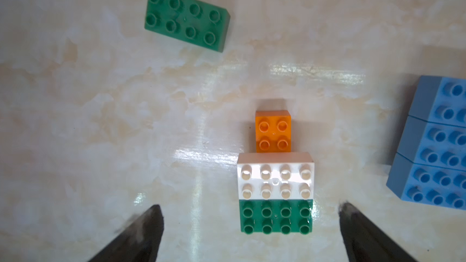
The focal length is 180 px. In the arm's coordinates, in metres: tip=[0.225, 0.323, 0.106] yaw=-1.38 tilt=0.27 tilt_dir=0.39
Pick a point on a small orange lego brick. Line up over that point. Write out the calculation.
Small orange lego brick: pixel (272, 122)
Going straight down, the gripper lands at: (253, 164)
Offset right in the image ≈ 0.017 m
Offset up in the image ≈ 0.029 m
Image right, in the arm's axes = (cos(yaw), sin(yaw)) = (cos(-1.38), sin(-1.38)) = (0.190, -0.982)
Image up, in the arm's axes = (-sin(yaw), cos(yaw)) = (0.982, 0.190)
Move = offset right * image right + offset up * image up = 0.017 * (0.190, -0.982) + 0.029 * (0.982, 0.190) = (0.032, -0.011) m
New position = tip + move = (0.225, 0.323) + (0.032, -0.011) = (0.257, 0.312) m
Length of the move = sqrt(0.032^2 + (-0.011)^2) = 0.034 m
Lined up before the move (within 0.02 m)? 0.034 >= 0.02, so no
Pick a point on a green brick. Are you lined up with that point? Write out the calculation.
Green brick: pixel (179, 17)
Going straight down, the gripper lands at: (253, 164)
Offset right in the image ≈ -0.059 m
Offset up in the image ≈ 0.109 m
Image right, in the arm's axes = (cos(yaw), sin(yaw)) = (cos(-1.38), sin(-1.38)) = (0.190, -0.982)
Image up, in the arm's axes = (-sin(yaw), cos(yaw)) = (0.982, 0.190)
Move = offset right * image right + offset up * image up = -0.059 * (0.190, -0.982) + 0.109 * (0.982, 0.190) = (0.096, 0.079) m
New position = tip + move = (0.225, 0.323) + (0.096, 0.079) = (0.321, 0.402) m
Length of the move = sqrt(0.096^2 + 0.079^2) = 0.124 m
Lined up (within 0.02 m)? 0.124 >= 0.02, so no
